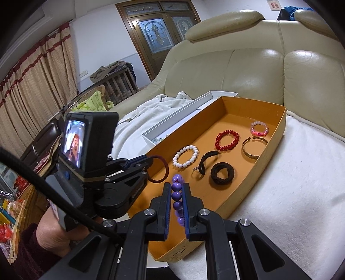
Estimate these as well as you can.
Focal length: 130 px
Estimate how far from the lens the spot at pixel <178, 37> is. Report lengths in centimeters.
246.0
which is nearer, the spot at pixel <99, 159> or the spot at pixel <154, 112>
spot at pixel <99, 159>
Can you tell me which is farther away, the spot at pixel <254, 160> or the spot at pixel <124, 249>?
spot at pixel <254, 160>
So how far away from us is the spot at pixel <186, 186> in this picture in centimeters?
11.7
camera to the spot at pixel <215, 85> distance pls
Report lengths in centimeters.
48.7
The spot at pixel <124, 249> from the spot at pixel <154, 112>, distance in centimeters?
58.7
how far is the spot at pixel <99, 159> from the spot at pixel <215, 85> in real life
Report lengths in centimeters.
53.5
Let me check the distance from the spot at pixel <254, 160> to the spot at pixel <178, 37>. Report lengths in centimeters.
369.6
